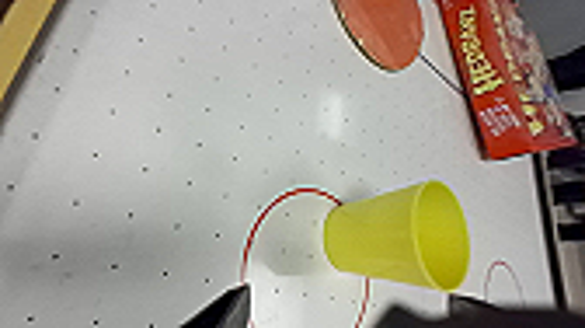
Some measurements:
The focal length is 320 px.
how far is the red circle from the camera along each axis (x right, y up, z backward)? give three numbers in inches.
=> (0.2, -0.8, -9.4)
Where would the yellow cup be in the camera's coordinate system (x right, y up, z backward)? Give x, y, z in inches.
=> (2.5, -1.8, -7.5)
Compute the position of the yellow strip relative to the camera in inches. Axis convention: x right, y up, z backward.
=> (-4.6, 2.6, -5.5)
